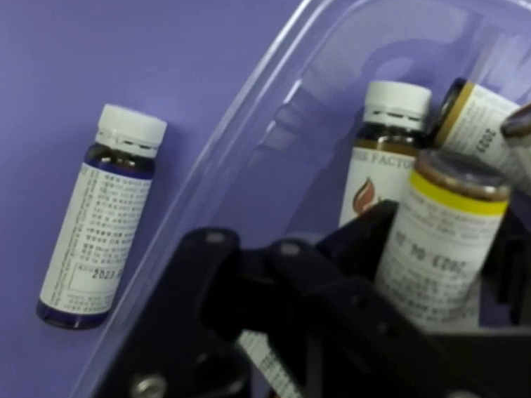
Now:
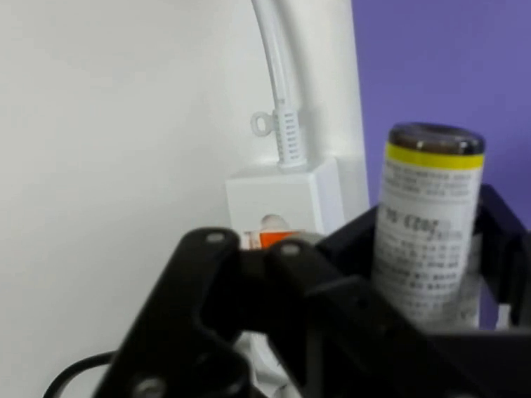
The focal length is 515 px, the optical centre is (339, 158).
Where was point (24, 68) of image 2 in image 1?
out of view
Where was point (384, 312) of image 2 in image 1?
on the gripper
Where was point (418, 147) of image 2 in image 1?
moved
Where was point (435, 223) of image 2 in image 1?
moved
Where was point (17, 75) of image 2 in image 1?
out of view
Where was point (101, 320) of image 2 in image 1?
out of view
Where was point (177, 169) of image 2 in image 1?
out of view
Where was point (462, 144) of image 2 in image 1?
moved
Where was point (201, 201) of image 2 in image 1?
out of view
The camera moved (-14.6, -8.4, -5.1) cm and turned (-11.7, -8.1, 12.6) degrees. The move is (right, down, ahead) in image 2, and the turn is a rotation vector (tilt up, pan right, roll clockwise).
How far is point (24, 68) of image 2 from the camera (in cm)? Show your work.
Match in image 1: out of view, so can't triangulate
Depth by eye ≈ 31.2 cm
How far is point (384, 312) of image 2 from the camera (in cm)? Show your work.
Match in image 1: it moves with the camera, so can't triangulate
Depth by eye ≈ 9.5 cm
